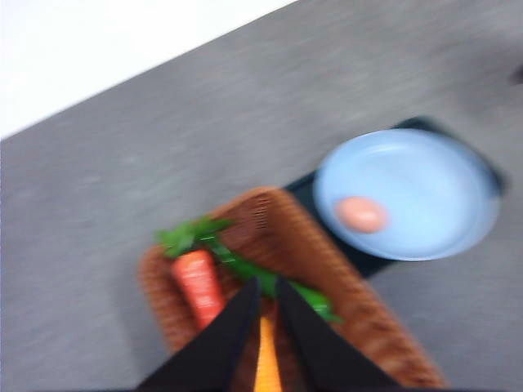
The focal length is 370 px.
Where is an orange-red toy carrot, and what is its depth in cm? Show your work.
Pixel: (193, 271)
Edges: (184, 295), (216, 279)
Size in pixels = √((216 - 184)² + (295 - 279)²) = 36 px
Physical size ≈ 4.0 cm
Depth = focal length × physical size / size in pixels = 370 × 4.0 / 36 = 41.1 cm
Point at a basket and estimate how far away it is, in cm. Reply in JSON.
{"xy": [273, 233], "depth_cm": 47.2}
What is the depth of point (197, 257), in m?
0.422
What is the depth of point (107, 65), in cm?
69.3
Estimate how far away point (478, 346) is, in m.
0.396
